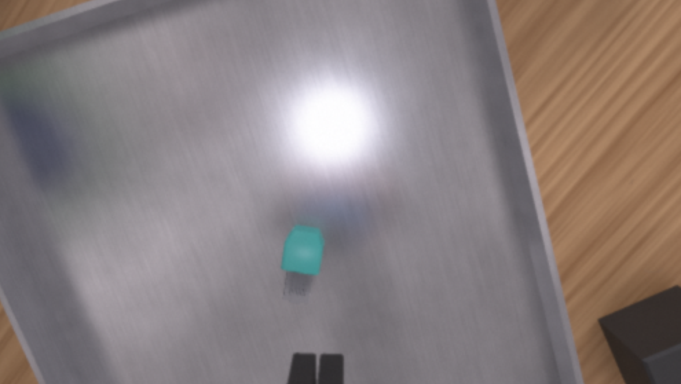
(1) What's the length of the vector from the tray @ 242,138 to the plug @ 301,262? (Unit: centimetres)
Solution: about 6.0 cm
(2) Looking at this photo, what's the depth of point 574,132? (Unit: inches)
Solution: about 8.6 in
